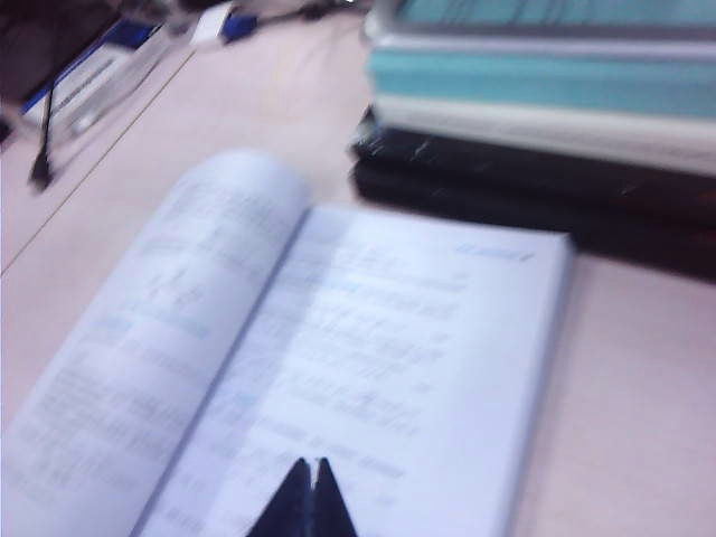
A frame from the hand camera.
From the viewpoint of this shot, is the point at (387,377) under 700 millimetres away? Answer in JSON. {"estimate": true}
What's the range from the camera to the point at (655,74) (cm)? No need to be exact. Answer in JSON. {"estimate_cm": 25}
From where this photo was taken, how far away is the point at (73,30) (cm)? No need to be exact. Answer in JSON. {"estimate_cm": 73}
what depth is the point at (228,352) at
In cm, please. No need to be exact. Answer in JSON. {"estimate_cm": 33}
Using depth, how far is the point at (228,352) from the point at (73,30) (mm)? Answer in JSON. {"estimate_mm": 655}
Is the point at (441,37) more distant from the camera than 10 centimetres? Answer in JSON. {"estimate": true}
